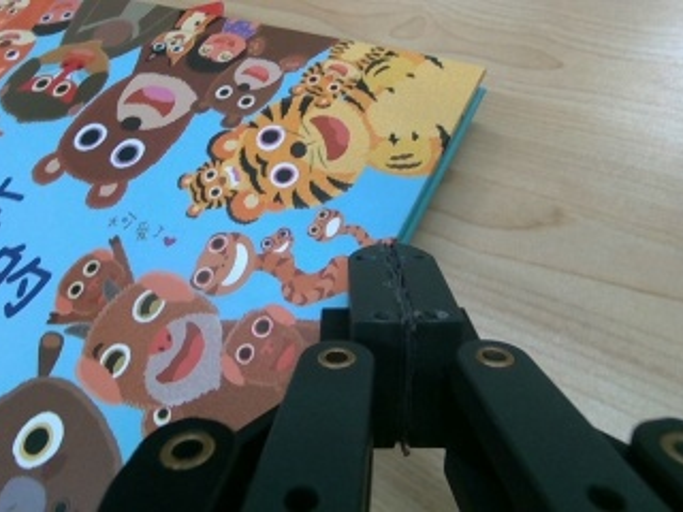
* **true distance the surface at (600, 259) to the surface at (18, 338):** 6 inches
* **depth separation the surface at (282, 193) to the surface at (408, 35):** 2 inches
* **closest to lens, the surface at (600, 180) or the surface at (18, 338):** the surface at (18, 338)
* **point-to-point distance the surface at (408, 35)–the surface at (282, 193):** 4 inches
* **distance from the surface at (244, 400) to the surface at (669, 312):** 4 inches
